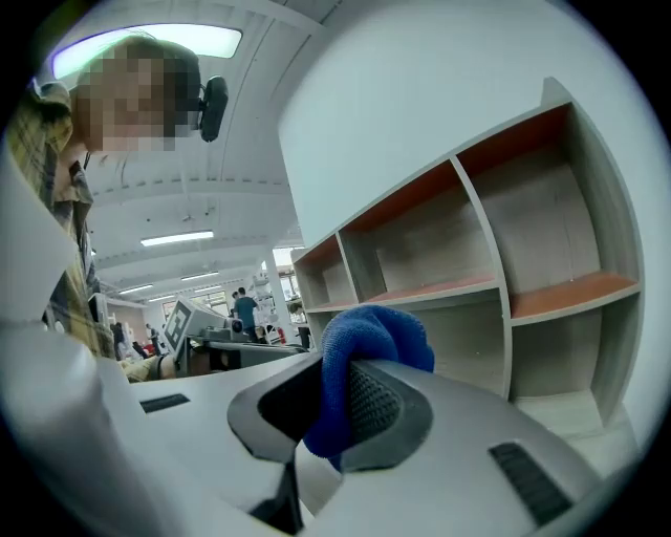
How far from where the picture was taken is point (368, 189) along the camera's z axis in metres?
0.469

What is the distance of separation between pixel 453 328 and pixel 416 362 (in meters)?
0.347

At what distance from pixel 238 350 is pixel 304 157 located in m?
0.876

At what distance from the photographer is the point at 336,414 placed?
0.266ft

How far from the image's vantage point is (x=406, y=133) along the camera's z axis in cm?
33.7

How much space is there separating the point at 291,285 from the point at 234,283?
1874 mm

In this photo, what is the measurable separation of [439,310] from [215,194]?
8.495ft

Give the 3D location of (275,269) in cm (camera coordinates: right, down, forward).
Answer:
(-154.4, -5.3, 390.6)

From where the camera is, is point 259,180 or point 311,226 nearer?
point 311,226

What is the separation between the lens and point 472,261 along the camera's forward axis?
0.291 metres

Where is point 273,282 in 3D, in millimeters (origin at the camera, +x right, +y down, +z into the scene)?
(-1582, 294, 3853)

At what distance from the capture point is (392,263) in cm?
45.7

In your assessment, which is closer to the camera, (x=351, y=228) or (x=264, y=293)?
(x=351, y=228)

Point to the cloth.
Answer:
(370, 338)

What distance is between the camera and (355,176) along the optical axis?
496 mm

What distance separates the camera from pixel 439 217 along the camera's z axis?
0.331 meters

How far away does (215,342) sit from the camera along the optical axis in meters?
0.129

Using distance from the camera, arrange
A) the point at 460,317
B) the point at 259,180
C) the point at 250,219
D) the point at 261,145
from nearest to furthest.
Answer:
the point at 460,317
the point at 261,145
the point at 259,180
the point at 250,219
